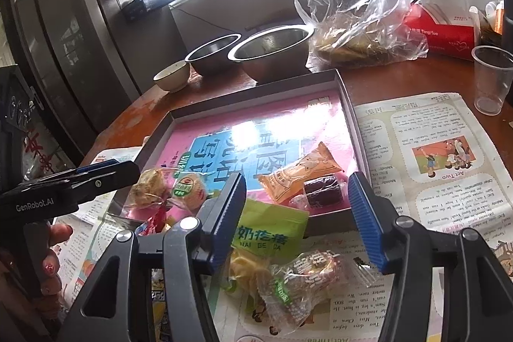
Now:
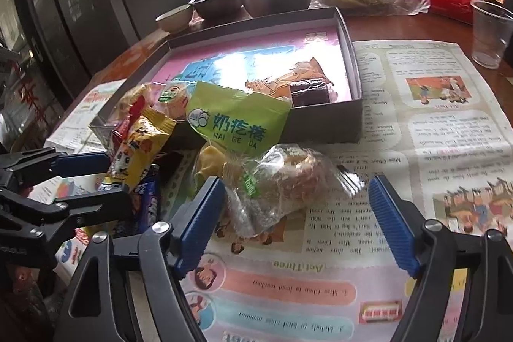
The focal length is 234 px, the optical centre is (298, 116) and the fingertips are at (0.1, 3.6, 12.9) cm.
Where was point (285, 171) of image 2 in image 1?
[311, 280]
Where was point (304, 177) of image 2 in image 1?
[327, 281]
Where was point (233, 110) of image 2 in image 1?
[255, 223]
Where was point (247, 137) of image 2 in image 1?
[271, 242]
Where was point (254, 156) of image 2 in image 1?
[280, 264]
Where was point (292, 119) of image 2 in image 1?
[310, 224]
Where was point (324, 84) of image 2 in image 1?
[336, 183]
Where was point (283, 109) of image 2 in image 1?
[302, 218]
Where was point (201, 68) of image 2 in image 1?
[209, 146]
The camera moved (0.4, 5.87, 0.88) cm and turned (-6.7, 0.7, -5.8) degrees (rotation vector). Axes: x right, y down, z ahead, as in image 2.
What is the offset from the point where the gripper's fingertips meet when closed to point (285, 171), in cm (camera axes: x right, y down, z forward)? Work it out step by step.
Match in image 1: (311, 280)
Lens distortion: too large to triangulate
Depth ≈ 12.5 cm
Right of the camera = (x - centre x) * depth / focal length = (285 - 298) * 12.5 / 234 = -0.7 cm
Down from the camera = (y - centre y) * depth / focal length = (171 - 116) * 12.5 / 234 = 2.9 cm
From the fingertips = (right, down, depth) - fingertips = (-0.7, 2.9, 12.5) - (0.1, 3.6, 12.9) = (-0.8, -0.7, -0.4) cm
Between the fingers? yes
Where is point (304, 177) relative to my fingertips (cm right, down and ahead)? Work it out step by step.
Match in image 1: (327, 281)
Lens distortion: too large to triangulate
Depth ≈ 12.7 cm
Right of the camera = (x - centre x) * depth / focal length = (304 - 298) * 12.7 / 234 = 0.3 cm
Down from the camera = (y - centre y) * depth / focal length = (177 - 116) * 12.7 / 234 = 3.3 cm
From the fingertips = (right, down, depth) - fingertips = (0.3, 3.3, 12.7) - (0.1, 3.6, 12.9) = (0.2, -0.3, -0.2) cm
Between the fingers? yes
